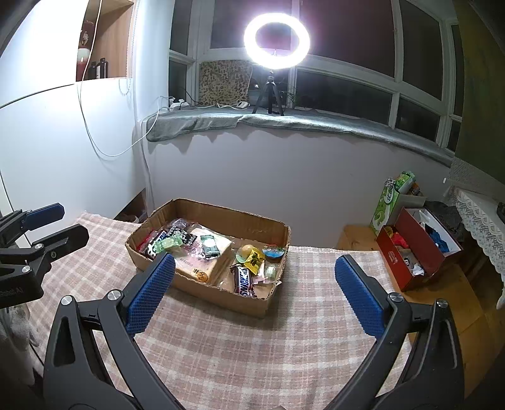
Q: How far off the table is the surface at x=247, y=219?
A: 49 millimetres
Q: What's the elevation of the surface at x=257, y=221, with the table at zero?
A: 50 millimetres
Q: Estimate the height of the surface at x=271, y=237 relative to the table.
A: 24 millimetres
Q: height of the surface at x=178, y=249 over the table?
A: 49 millimetres
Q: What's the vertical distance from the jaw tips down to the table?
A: 181 millimetres
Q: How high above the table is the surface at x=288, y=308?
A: 0 millimetres
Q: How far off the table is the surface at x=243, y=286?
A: 27 millimetres
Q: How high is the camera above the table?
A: 279 millimetres
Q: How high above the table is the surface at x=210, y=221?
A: 26 millimetres
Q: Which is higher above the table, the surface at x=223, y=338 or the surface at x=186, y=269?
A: the surface at x=186, y=269
